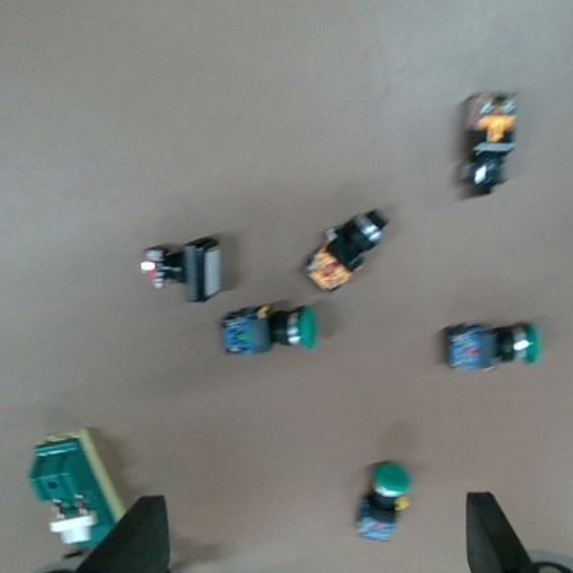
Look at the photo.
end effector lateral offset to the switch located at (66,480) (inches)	left: 10.0
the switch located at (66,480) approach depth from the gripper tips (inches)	11.7
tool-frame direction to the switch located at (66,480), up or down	down
